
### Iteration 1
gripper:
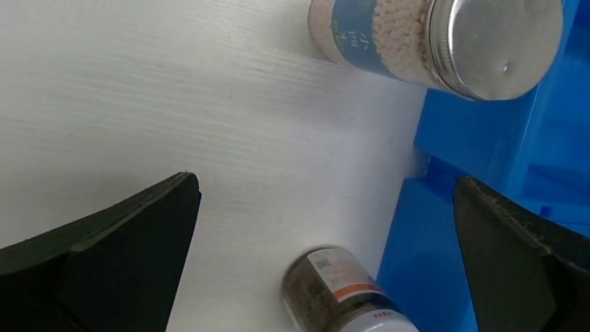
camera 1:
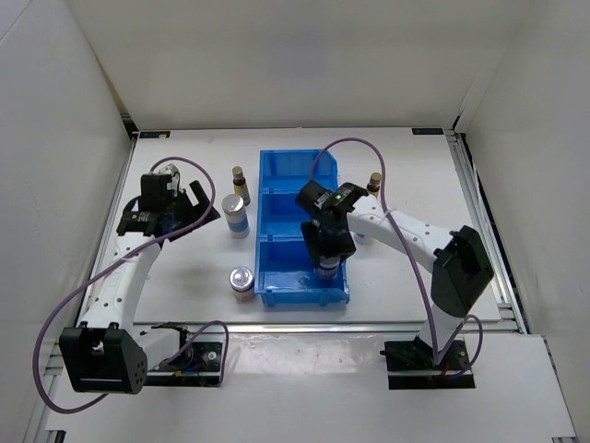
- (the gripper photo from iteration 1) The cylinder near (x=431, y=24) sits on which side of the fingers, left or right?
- right

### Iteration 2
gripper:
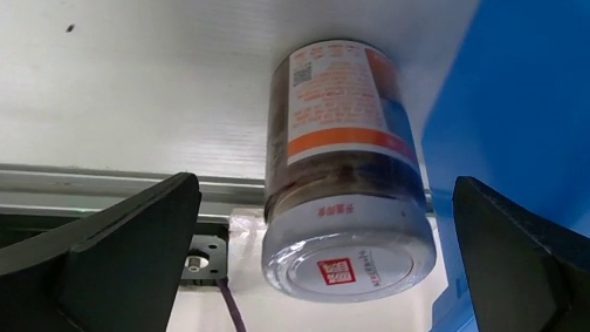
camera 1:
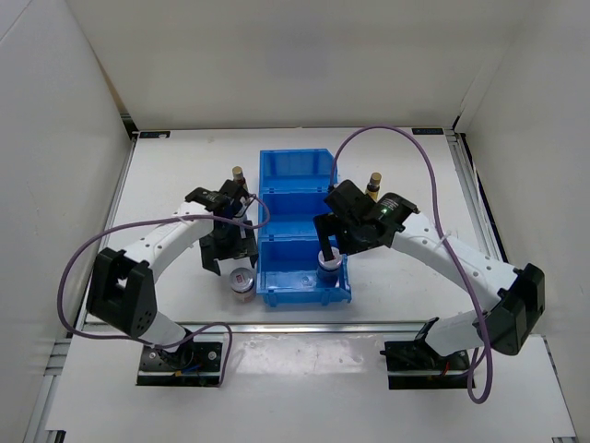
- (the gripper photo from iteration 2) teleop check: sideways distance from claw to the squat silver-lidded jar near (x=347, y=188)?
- 0.8 cm right
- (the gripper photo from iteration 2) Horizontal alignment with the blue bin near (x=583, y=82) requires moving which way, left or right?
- right
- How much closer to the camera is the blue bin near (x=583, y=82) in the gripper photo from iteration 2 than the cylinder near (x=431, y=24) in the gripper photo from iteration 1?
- 5.8 cm
